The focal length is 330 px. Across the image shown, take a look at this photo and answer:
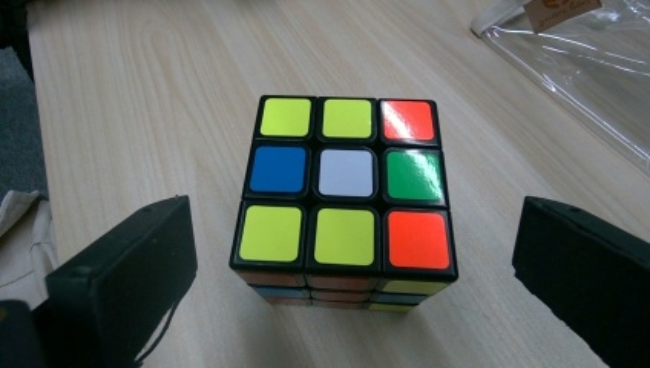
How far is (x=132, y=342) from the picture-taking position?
0.203 feet

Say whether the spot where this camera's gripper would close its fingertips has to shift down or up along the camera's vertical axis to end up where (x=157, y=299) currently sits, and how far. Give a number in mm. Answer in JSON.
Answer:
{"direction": "down", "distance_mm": 18}

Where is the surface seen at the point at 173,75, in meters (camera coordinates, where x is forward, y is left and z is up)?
(0.192, 0.087, 0.063)

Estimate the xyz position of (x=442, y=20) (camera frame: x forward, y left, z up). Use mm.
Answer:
(209, -74, 103)

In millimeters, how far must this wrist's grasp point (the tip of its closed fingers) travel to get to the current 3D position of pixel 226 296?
66

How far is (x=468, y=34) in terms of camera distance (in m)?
0.203

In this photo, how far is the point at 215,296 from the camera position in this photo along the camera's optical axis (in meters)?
0.134

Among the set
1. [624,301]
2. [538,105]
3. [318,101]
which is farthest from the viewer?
[538,105]

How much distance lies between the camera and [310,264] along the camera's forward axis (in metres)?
0.085

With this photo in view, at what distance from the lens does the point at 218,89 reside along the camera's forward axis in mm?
187

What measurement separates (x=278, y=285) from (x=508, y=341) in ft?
0.297

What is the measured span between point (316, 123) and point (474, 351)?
101 millimetres

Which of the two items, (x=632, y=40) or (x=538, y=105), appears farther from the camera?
(x=632, y=40)

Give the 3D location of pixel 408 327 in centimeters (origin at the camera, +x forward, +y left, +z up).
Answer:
(12.7, -3.2, -5.5)

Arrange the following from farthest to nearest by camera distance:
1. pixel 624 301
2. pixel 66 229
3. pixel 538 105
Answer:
pixel 538 105 → pixel 66 229 → pixel 624 301

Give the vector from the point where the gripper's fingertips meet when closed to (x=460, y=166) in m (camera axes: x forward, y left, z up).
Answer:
(0.047, -0.057, 0.015)

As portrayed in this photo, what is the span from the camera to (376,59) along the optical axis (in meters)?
0.195

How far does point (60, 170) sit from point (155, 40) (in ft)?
0.320

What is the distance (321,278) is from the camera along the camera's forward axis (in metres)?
0.088

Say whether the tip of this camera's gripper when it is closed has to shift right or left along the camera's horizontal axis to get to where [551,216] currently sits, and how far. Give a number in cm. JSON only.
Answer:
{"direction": "right", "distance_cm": 4.3}

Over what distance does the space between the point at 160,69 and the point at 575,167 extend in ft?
0.746

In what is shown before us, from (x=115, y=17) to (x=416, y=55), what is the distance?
196 mm

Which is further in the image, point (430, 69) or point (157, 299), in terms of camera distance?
point (430, 69)

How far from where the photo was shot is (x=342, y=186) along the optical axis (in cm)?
9.4

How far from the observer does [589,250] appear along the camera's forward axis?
6.7cm

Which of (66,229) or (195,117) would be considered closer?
(66,229)

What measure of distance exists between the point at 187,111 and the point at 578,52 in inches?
8.87
